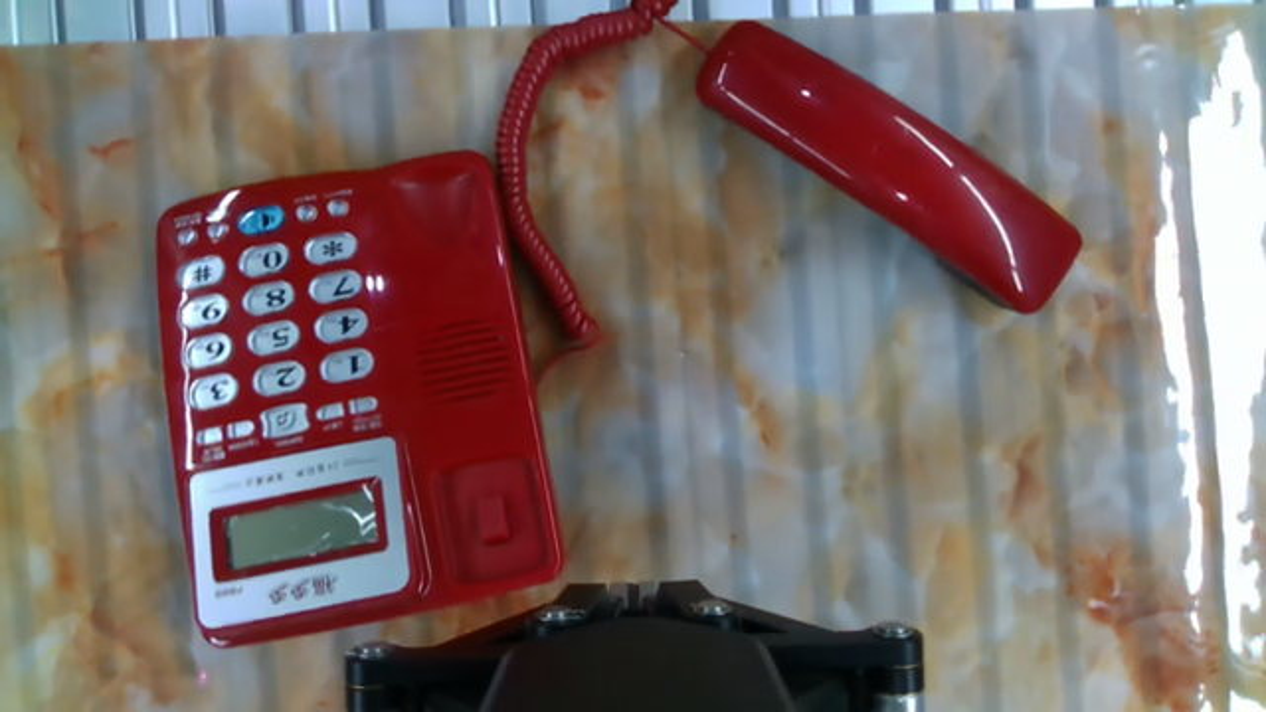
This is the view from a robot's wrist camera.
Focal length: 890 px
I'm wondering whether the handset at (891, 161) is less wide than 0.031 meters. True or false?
False
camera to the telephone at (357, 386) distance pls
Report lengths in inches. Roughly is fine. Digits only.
16
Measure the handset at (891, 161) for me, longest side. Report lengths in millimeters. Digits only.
193
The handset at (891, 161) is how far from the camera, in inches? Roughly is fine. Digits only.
16
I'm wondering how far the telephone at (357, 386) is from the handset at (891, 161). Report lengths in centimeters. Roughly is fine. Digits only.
26
